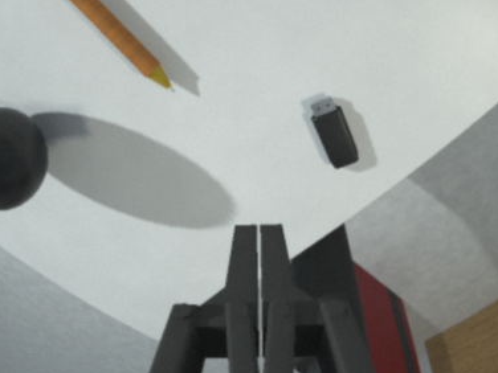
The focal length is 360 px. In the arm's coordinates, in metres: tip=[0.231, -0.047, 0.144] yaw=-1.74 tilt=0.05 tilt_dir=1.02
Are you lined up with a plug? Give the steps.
Plug: at (334, 132)
Where the gripper would land: (264, 115)
Gap right in the picture ≈ 0.043 m
Gap up in the picture ≈ -0.007 m
Picture right, in the arm's axes = (cos(yaw), sin(yaw)) = (cos(-1.74), sin(-1.74)) = (-0.168, -0.986)
Picture up, in the arm's axes = (-sin(yaw), cos(yaw)) = (0.986, -0.168)
Move = gap right × picture right + gap up × picture up = 0.043 × (-0.168, -0.986) + (-0.007) × (0.986, -0.168) = (-0.014, -0.041) m
Goal = tip + move = (0.231, -0.047) + (-0.014, -0.041) = (0.217, -0.088) m
Distance to move = √((-0.014)² + (-0.041)²) = 0.043 m
Lined up (within 0.02 m)? 0.043 ≥ 0.02, so no
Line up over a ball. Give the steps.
Ball: at (0, 159)
Where the gripper would land: (264, 115)
Gap right in the picture ≈ -0.155 m
Gap up in the picture ≈ 0.007 m (measured parallel to the ground, though from here the point appears below the landing spot)
Picture right, in the arm's axes = (cos(yaw), sin(yaw)) = (cos(-1.74), sin(-1.74)) = (-0.168, -0.986)
Picture up, in the arm's axes = (-sin(yaw), cos(yaw)) = (0.986, -0.168)
Move = gap right × picture right + gap up × picture up = -0.155 × (-0.168, -0.986) + 0.007 × (0.986, -0.168) = (0.033, 0.152) m
Goal = tip + move = (0.231, -0.047) + (0.033, 0.152) = (0.264, 0.105) m
Distance to move = √(0.033² + 0.152²) = 0.156 m
Lined up already (within 0.02 m)? 0.156 ≥ 0.02, so no
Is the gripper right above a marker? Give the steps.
Marker: at (93, 8)
Where the gripper would land: (264, 115)
Gap right in the picture ≈ -0.096 m
Gap up in the picture ≈ 0.078 m
Picture right, in the arm's axes = (cos(yaw), sin(yaw)) = (cos(-1.74), sin(-1.74)) = (-0.168, -0.986)
Picture up, in the arm's axes = (-sin(yaw), cos(yaw)) = (0.986, -0.168)
Move = gap right × picture right + gap up × picture up = -0.096 × (-0.168, -0.986) + 0.078 × (0.986, -0.168) = (0.093, 0.082) m
Goal = tip + move = (0.231, -0.047) + (0.093, 0.082) = (0.324, 0.035) m
Distance to move = √(0.093² + 0.082²) = 0.124 m
Lined up (within 0.02 m)? 0.124 ≥ 0.02, so no
